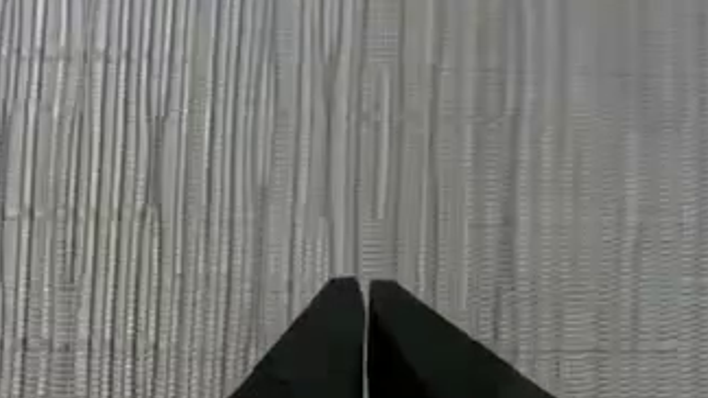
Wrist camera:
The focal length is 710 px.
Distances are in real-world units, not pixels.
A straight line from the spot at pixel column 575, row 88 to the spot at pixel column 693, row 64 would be 26 mm long.
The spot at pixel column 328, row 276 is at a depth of 138 mm.
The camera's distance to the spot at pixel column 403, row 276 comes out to 140 mm.
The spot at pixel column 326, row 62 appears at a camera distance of 140 mm.
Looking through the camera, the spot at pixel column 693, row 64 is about 150 mm away.
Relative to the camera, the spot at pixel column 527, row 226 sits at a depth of 144 mm.
